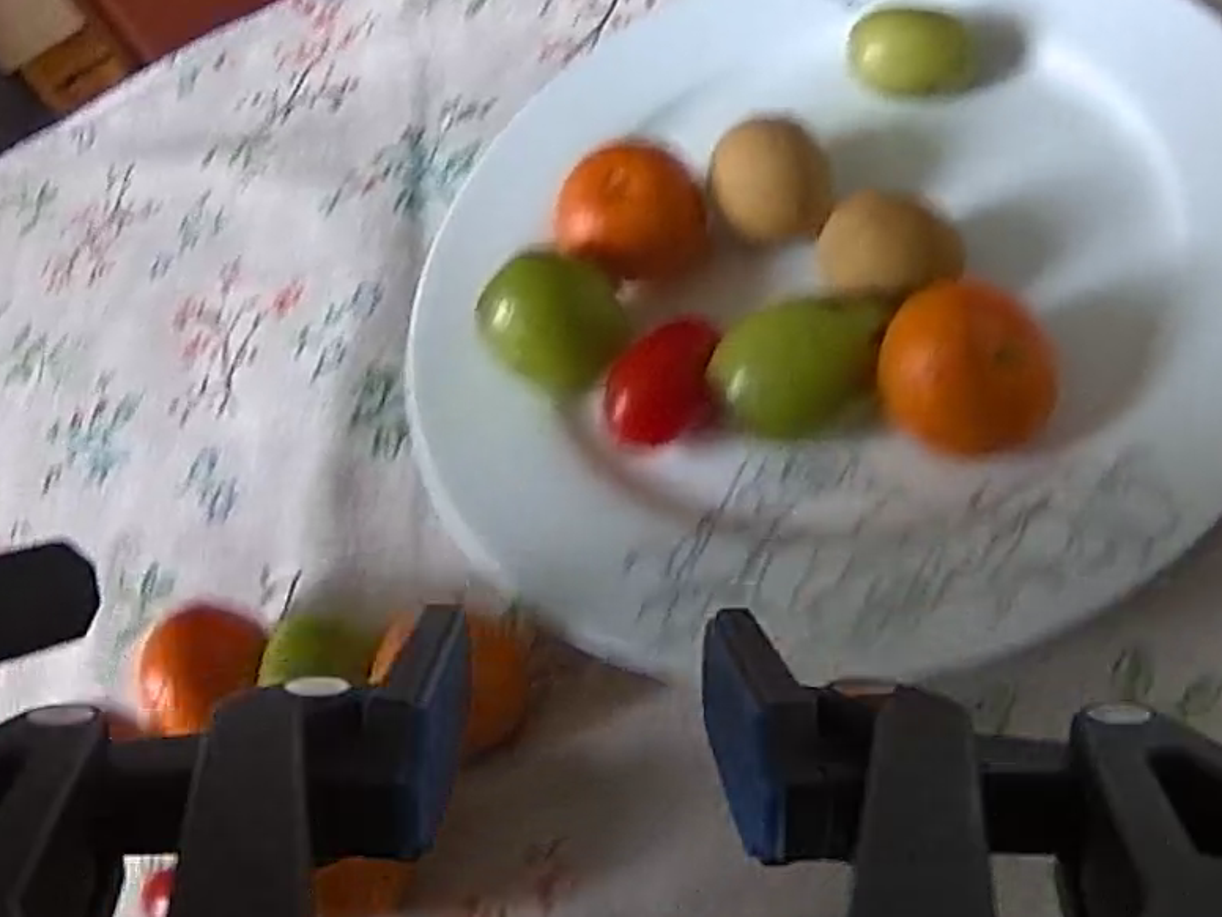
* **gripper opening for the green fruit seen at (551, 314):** 30 mm.
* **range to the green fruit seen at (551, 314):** 239 mm.
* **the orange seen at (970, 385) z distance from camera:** 191 mm.
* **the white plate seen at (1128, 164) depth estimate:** 231 mm.
